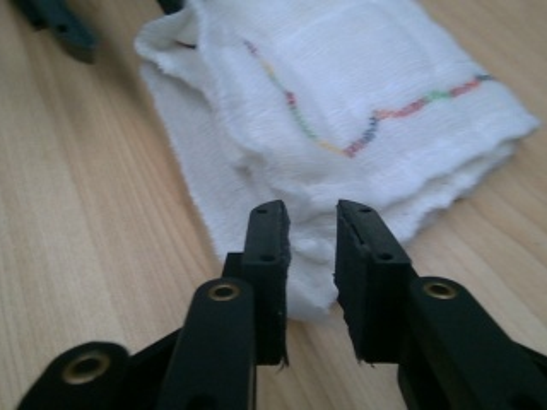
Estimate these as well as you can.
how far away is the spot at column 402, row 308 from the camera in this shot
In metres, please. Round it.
0.07
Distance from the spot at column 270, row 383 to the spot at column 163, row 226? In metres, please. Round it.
0.07
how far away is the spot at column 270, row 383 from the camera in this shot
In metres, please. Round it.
0.12
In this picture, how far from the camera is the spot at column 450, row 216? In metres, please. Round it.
0.15
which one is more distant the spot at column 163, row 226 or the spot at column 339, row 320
spot at column 163, row 226
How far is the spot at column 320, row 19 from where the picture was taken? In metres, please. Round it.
0.17
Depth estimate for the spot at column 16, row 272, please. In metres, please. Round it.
0.14
